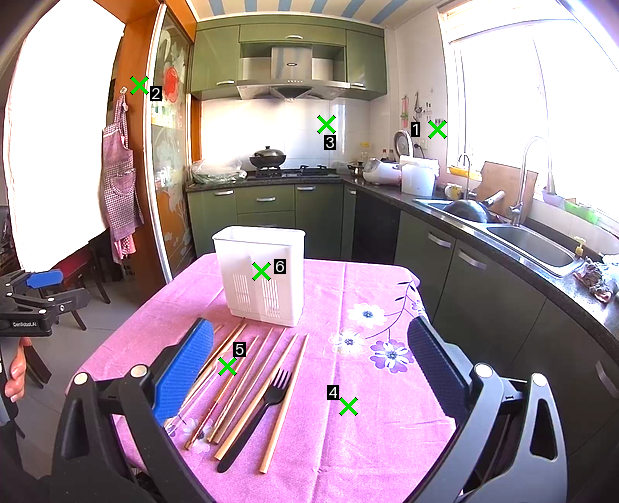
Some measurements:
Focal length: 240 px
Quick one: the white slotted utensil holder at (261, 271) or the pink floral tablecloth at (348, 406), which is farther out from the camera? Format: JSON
{"value": "white slotted utensil holder"}
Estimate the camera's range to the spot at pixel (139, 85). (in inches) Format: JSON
{"value_in": 33.6}
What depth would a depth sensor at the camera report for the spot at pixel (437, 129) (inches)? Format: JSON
{"value_in": 53.5}
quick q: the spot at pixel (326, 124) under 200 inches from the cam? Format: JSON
{"value": true}
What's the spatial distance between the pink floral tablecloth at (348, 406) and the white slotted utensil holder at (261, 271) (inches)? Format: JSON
{"value_in": 9.2}
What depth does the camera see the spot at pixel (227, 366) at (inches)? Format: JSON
{"value_in": 12.4}
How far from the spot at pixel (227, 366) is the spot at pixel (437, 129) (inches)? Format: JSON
{"value_in": 72.2}
